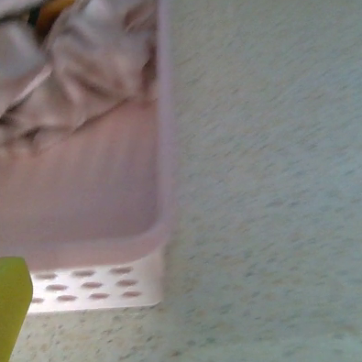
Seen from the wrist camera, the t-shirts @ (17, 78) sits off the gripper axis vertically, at 12 mm up.
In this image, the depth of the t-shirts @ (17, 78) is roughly 215 mm.
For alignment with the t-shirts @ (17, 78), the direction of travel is left.
